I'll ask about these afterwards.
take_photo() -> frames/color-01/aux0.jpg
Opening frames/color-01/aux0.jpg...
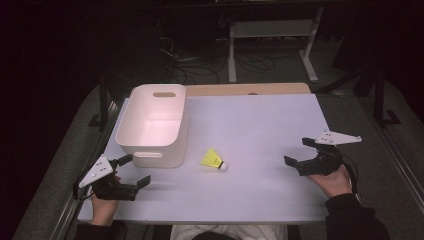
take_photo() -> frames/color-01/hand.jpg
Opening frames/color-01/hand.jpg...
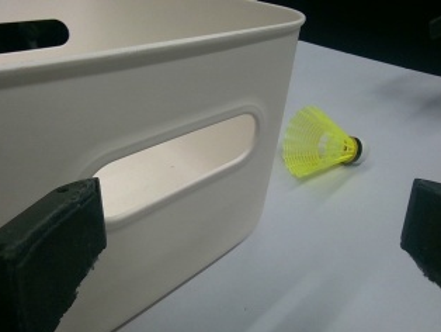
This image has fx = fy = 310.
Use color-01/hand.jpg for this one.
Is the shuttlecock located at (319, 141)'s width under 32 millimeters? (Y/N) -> N
